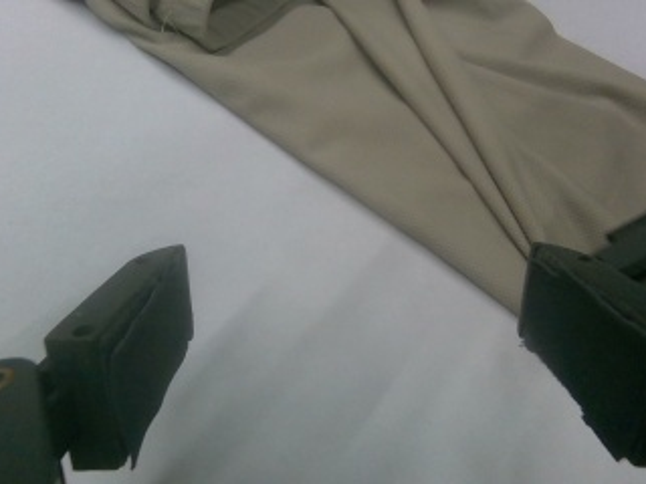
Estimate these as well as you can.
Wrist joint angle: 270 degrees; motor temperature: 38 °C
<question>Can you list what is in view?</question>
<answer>Tan cloth, a pale surface and dark gripper fingers.</answer>
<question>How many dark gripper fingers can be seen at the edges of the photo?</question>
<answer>There are two dark gripper fingers.</answer>
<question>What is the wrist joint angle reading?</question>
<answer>270 degrees</answer>
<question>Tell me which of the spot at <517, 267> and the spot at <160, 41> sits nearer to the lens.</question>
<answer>The spot at <517, 267>.</answer>
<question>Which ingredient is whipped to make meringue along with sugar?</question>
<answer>Egg whites</answer>
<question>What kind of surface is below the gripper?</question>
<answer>It is a plain, pale whitish surface.</answer>
